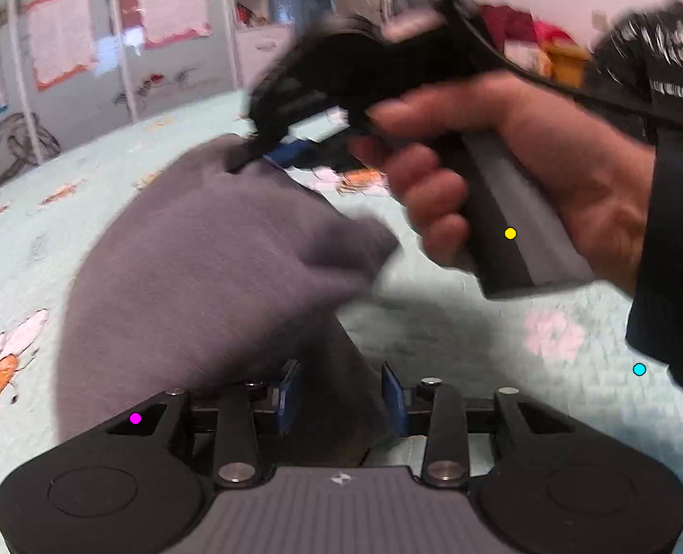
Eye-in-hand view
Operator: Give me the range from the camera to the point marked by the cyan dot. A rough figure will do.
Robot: ~189mm
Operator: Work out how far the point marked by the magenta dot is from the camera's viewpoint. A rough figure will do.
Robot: ~77mm
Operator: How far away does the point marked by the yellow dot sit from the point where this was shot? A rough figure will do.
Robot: ~125mm
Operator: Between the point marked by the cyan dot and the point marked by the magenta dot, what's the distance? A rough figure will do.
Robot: ~301mm
